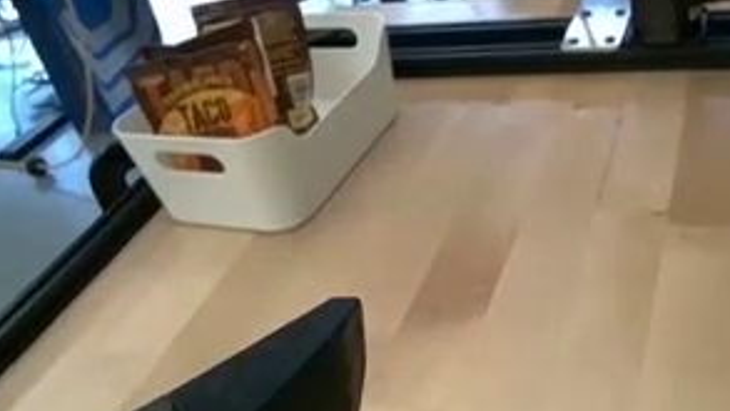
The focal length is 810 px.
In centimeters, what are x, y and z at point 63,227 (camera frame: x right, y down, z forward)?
(-87.1, 6.5, 254.9)

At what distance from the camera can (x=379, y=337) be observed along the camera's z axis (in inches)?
18.34

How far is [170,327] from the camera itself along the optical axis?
52.6cm

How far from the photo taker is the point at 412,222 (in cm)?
55.0

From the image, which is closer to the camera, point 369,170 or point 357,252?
point 357,252

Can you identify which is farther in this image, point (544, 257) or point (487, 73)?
point (487, 73)

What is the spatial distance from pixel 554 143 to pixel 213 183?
243 mm

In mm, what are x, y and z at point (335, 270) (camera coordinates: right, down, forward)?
(-17, 41, 529)

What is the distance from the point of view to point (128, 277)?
58.6cm

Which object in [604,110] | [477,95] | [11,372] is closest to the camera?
[11,372]

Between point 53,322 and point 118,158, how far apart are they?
0.513 ft

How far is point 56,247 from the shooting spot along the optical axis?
8.077 feet

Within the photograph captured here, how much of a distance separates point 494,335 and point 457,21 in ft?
1.35

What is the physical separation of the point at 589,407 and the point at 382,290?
16.0cm

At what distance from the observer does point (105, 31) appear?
2.96 m

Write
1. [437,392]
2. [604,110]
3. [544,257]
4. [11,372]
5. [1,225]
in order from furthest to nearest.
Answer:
[1,225] → [604,110] → [11,372] → [544,257] → [437,392]

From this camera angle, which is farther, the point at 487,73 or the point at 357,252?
the point at 487,73

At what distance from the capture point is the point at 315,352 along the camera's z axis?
0.09 metres

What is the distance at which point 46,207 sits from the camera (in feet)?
8.82

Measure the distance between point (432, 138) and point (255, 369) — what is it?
0.56 metres

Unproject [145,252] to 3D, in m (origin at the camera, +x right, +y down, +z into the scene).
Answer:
(-0.152, 0.033, 0.605)

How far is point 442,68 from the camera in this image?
0.72 metres

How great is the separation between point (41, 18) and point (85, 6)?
160mm
